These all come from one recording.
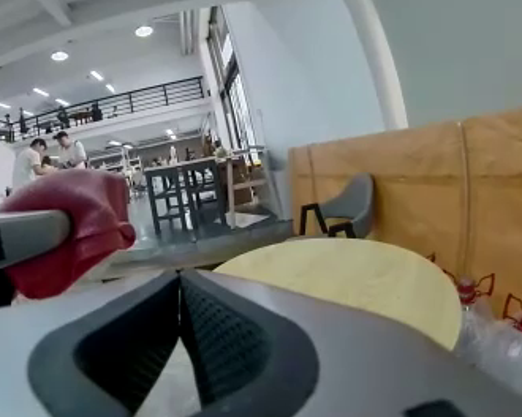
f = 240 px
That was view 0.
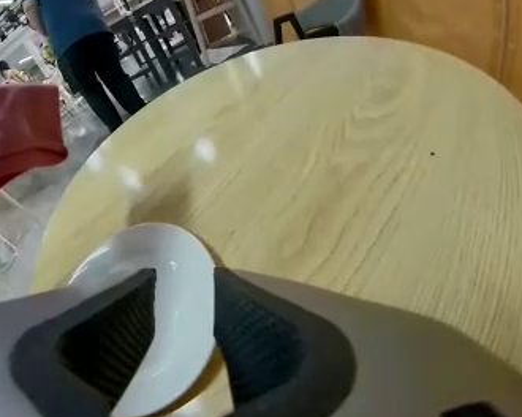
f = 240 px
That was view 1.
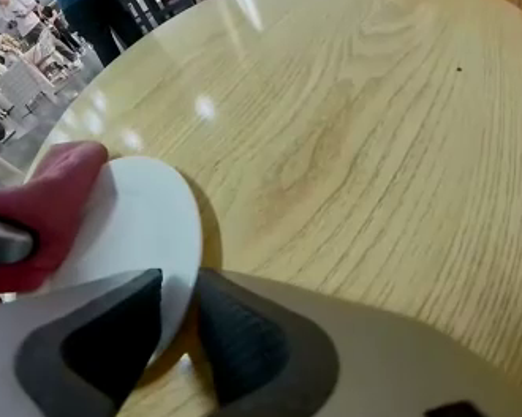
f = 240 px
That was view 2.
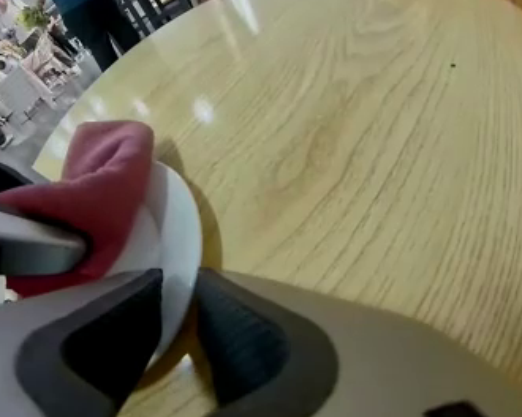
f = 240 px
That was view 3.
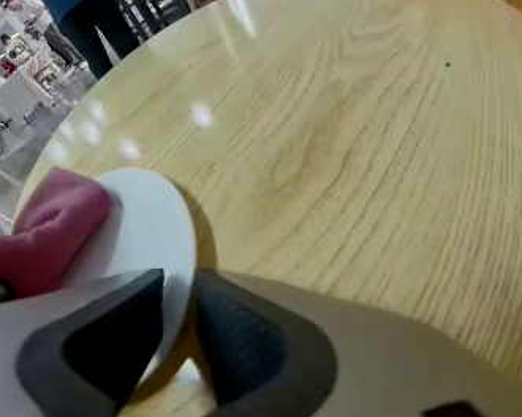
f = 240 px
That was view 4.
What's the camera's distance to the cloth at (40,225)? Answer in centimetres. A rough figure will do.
approximately 12 cm
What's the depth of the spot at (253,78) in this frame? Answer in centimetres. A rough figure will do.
approximately 18 cm
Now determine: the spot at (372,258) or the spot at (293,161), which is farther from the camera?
the spot at (293,161)
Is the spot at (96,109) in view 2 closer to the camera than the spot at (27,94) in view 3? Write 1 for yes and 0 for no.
1
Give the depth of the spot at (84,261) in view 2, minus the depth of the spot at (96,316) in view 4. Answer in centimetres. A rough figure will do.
6 cm
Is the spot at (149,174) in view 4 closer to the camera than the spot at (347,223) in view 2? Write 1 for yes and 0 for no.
0
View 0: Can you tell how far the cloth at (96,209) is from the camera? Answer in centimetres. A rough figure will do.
approximately 13 cm
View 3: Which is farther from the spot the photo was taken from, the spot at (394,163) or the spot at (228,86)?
the spot at (228,86)
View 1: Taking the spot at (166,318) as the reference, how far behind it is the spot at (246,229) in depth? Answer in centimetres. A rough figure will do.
approximately 4 cm
